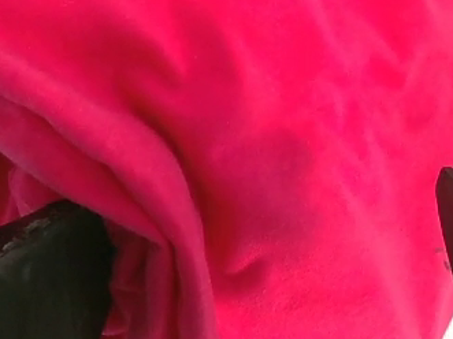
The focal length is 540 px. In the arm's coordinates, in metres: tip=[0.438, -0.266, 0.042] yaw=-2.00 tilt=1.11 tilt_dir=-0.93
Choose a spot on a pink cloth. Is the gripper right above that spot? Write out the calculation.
Pink cloth: at (244, 64)
Where the gripper would land: (279, 183)
Offset right in the picture ≈ -0.019 m
Offset up in the picture ≈ 0.031 m
Picture right, in the arm's axes = (cos(yaw), sin(yaw)) = (cos(-2.00), sin(-2.00)) = (-0.416, -0.909)
Picture up, in the arm's axes = (-sin(yaw), cos(yaw)) = (0.909, -0.416)
Move = offset right × picture right + offset up × picture up = -0.019 × (-0.416, -0.909) + 0.031 × (0.909, -0.416) = (0.036, 0.004) m
New position = tip + move = (0.438, -0.266) + (0.036, 0.004) = (0.474, -0.262) m
Length of the move = √(0.036² + 0.004²) = 0.036 m
Lined up (within 0.02 m)? 0.036 ≥ 0.02, so no
